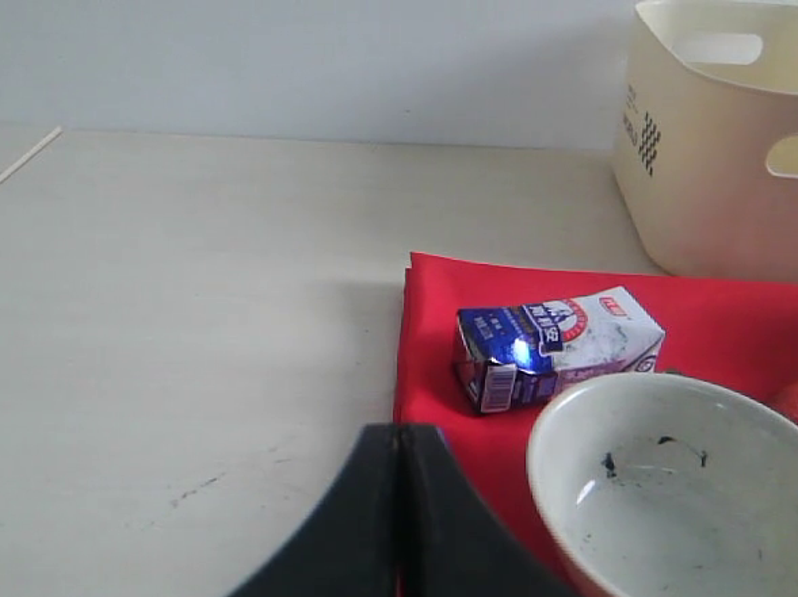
* **distance camera to the white patterned ceramic bowl at pixel (686, 515):** 305mm
* **L/R offset from the fingertips to the white patterned ceramic bowl at pixel (686, 515):** Right by 129mm
* **the tall cream plastic bin at pixel (725, 149) in-plane end effector correction:** Right by 198mm and up by 11mm
* **forward gap from the gripper tips along the tool axis to the tall cream plastic bin at pixel (725, 149):** 315mm
